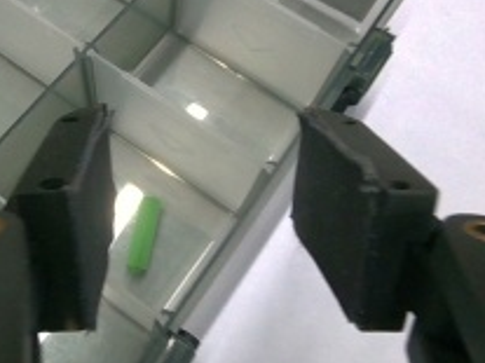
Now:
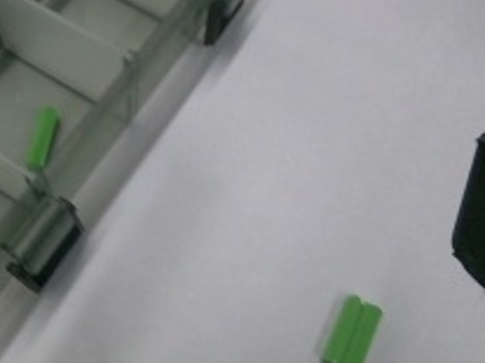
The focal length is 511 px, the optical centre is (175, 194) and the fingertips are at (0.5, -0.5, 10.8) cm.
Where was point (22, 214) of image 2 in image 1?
[146, 359]
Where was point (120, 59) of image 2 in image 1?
[257, 168]
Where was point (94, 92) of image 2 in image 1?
[218, 191]
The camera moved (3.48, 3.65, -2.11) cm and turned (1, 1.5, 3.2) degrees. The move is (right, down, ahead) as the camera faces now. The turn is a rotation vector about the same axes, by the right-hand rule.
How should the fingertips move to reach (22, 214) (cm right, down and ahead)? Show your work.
Same point in image 1: (146, 359)
Lens distortion: small
Corrected for the turn = (146, 359) rotated by (-1, -1.5, -3.2) degrees = (142, 371)
Disparity in y = 371 - 214 = 157 px
Pixels from centre = 371 - 194 = 177 px
Depth = (focal length * move down - pixels from centre * move ahead) / disparity = (511 * 3.65 - 177 * (-2.11)) / 157 = (1865.15 - (-373.47)) / 157 = 2238.62 / 157 = 14.3 cm
Right of the camera = (x - centre x) * depth / focal length = (22 - 175) * 14.3 / 511 = -4.3 cm
Down from the camera = (y - centre y) * depth / focal length = (214 - 194) * 14.3 / 511 = 0.6 cm
From the fingertips = (right, down, depth) - fingertips = (-4.3, 0.6, 14.3) - (0.5, -0.5, 10.8) = (-4.8, 1.1, 3.5) cm
If I closed now, would that point be between the fingertips? no
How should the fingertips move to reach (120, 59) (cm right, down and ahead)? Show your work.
Same point in image 1: (257, 168)
Lens distortion: small
Corrected for the turn = (257, 168) rotated by (-1, -1.5, -3.2) degrees = (242, 173)
Disparity in x = 242 - 120 = 122 px
Pixels from centre = 242 - 175 = 67 px
Depth = (focal length * move right - pixels from centre * move ahead) / disparity = (511 * 3.48 - 67 * (-2.11)) / 122 = (1778.28 - (-141.37)) / 122 = 1919.65 / 122 = 15.7 cm
Right of the camera = (x - centre x) * depth / focal length = (120 - 175) * 15.7 / 511 = -1.7 cm
Down from the camera = (y - centre y) * depth / focal length = (59 - 194) * 15.7 / 511 = -4.1 cm
From the fingertips = (right, down, depth) - fingertips = (-1.7, -4.1, 15.7) - (0.5, -0.5, 10.8) = (-2.2, -3.6, 4.9) cm
If I closed now, would that point be between the fingertips? no
